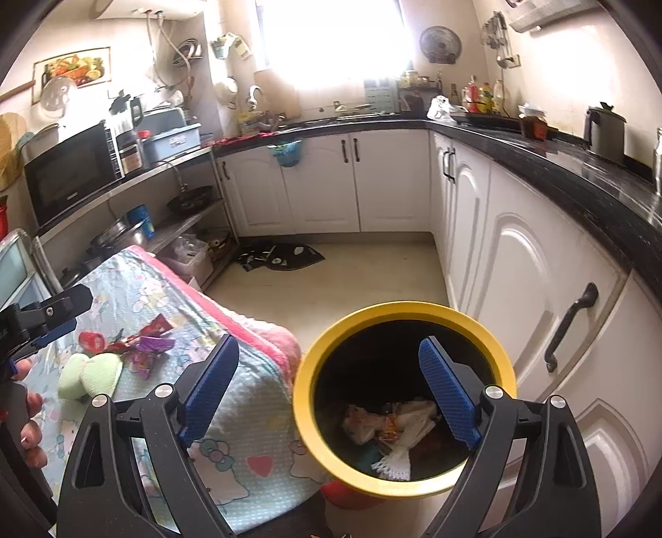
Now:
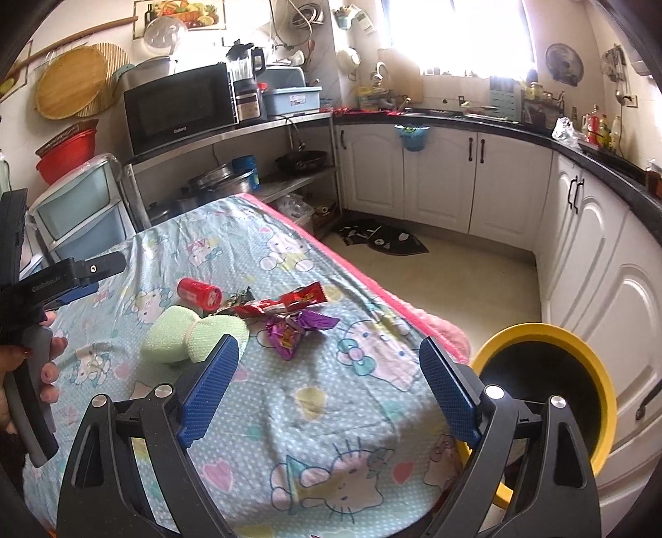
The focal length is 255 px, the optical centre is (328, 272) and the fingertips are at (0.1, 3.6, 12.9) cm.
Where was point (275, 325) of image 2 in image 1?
[136, 354]
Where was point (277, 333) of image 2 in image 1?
[136, 360]
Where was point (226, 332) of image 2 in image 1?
[105, 366]
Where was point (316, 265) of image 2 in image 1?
[171, 300]
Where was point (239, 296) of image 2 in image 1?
[116, 337]
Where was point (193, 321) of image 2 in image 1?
[84, 362]
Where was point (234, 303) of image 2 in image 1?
[111, 343]
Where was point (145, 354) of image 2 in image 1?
[62, 395]
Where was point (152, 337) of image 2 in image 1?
[61, 380]
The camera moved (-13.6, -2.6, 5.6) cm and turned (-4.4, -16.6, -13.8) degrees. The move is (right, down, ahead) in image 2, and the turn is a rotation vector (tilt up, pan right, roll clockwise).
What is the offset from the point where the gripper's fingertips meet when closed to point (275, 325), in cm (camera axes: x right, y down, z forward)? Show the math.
In image 1: (136, 354)
Lens distortion: too large to triangulate
Depth ≈ 28.0 cm
Right of the camera ≈ -6.0 cm
Down from the camera ≈ 6.1 cm
From the fingertips = (right, down, depth) - fingertips = (-6.0, 6.1, 28.0) - (0.1, 3.6, 12.9) = (-6.1, 2.5, 15.1) cm
Would closing now pinch that exact spot? no
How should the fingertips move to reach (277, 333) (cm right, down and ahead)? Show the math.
In image 1: (136, 360)
Lens distortion: too large to triangulate
Depth ≈ 27.2 cm
Right of the camera ≈ -5.7 cm
Down from the camera ≈ 6.8 cm
From the fingertips = (right, down, depth) - fingertips = (-5.7, 6.8, 27.2) - (0.1, 3.6, 12.9) = (-5.8, 3.2, 14.3) cm
Would closing now pinch that exact spot? no
